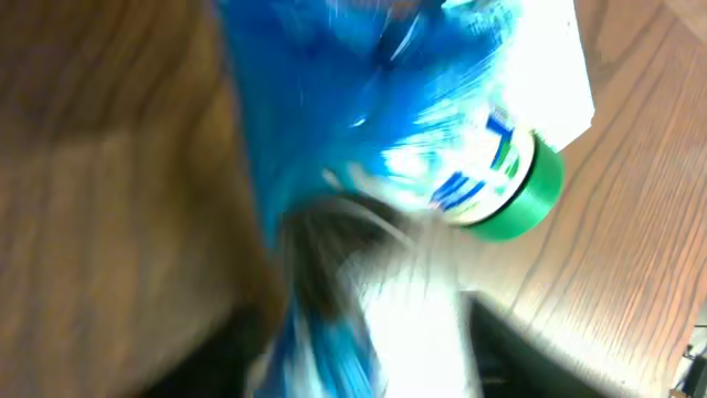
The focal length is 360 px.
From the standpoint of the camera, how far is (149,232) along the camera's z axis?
0.184 m

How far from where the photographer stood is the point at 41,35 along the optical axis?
0.536 ft

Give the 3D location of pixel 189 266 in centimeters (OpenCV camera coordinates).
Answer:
(-8.7, 3.7, 19.2)

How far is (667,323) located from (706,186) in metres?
0.132

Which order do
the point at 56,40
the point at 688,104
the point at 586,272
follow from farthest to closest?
the point at 688,104 > the point at 586,272 > the point at 56,40

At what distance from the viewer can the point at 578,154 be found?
0.903ft

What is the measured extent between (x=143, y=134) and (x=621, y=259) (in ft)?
1.201

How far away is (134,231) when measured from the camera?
0.182 metres

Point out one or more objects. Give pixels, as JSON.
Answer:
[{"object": "green cap", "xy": [519, 194]}]

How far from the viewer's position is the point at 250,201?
200mm

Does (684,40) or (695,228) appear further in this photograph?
(695,228)

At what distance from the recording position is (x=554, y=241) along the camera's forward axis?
0.275 metres

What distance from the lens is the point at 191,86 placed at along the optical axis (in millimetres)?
185

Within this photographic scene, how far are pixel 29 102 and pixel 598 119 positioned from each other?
36.2 cm

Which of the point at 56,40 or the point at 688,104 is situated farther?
the point at 688,104

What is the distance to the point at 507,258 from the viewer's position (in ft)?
0.857

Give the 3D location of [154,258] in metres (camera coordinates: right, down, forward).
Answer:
(-0.103, 0.032, 0.186)

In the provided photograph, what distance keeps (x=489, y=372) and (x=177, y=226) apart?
170 mm
